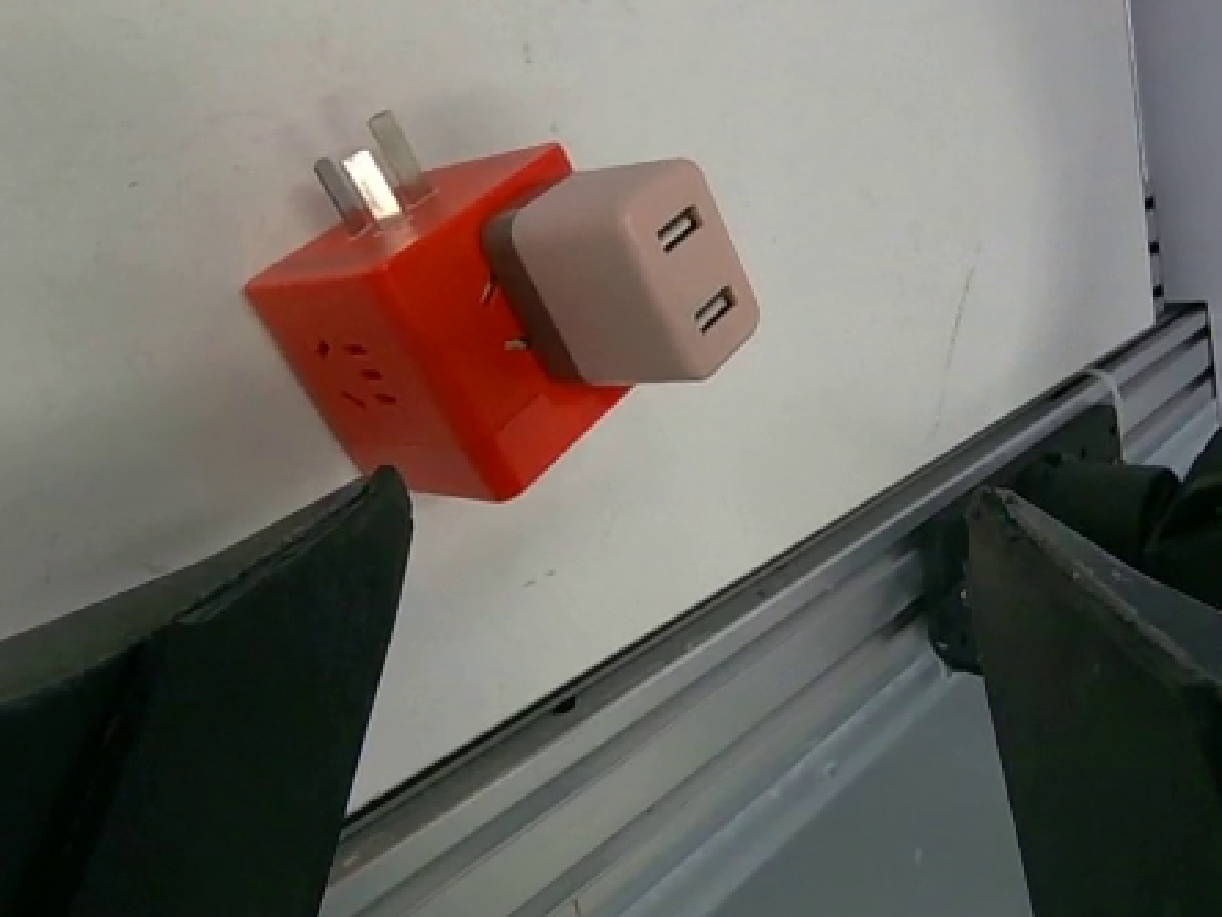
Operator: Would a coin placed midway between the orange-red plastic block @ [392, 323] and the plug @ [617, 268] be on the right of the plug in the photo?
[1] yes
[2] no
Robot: [2] no
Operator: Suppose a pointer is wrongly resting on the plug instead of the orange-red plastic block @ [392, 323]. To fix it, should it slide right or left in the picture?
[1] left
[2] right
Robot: [1] left
